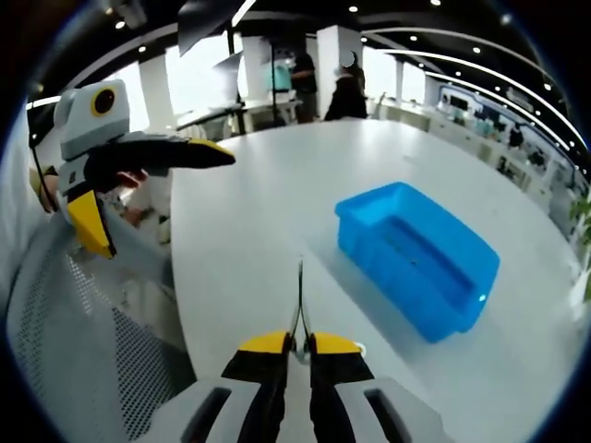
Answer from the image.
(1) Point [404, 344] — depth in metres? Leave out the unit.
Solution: 0.136
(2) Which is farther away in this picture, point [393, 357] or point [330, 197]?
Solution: point [330, 197]
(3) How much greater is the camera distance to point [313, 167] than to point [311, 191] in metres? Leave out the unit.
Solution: 0.071
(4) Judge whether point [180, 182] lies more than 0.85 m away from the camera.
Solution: Nope
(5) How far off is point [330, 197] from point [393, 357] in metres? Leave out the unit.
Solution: 0.239
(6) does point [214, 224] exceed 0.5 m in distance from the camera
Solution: Nope
